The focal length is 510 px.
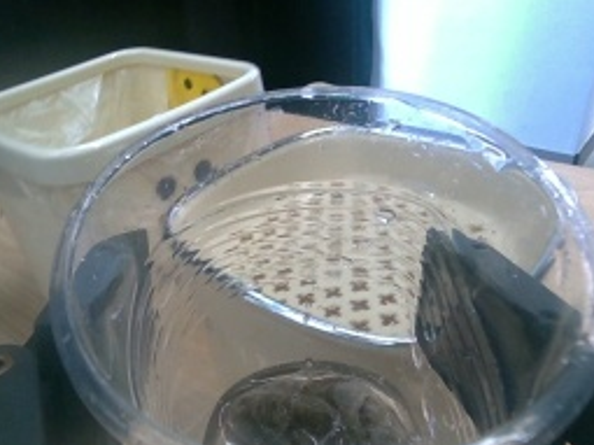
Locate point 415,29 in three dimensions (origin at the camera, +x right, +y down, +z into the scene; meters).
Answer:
(0.417, -0.690, 1.879)

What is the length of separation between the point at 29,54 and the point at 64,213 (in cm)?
109.9

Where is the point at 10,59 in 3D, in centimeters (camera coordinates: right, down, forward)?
(-66.0, -37.7, 110.8)

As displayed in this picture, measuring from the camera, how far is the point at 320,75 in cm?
181.3

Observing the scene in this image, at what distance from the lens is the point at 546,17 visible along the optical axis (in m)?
1.685

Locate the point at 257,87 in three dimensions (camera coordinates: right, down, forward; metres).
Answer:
(-0.026, -0.086, 0.323)

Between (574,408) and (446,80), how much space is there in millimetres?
1995

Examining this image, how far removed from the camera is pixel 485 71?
1840 mm

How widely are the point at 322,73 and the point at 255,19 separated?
30.2 cm

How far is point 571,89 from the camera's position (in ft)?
5.752

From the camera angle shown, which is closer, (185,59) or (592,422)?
(592,422)

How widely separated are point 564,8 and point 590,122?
0.414m

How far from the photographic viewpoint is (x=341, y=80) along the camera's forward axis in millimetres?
1800

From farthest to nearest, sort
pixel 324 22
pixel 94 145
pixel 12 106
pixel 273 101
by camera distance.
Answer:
pixel 324 22
pixel 12 106
pixel 94 145
pixel 273 101

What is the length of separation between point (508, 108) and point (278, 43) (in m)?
0.839

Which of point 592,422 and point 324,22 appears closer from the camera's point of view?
point 592,422

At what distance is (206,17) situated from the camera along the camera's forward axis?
159.9 cm

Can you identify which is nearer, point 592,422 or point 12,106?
point 592,422

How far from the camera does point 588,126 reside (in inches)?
72.40

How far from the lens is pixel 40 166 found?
0.240 m

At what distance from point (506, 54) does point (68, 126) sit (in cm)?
173.1

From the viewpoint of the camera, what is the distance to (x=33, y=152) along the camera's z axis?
24.1cm

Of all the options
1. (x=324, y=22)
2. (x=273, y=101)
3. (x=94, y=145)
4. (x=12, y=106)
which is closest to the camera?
(x=273, y=101)
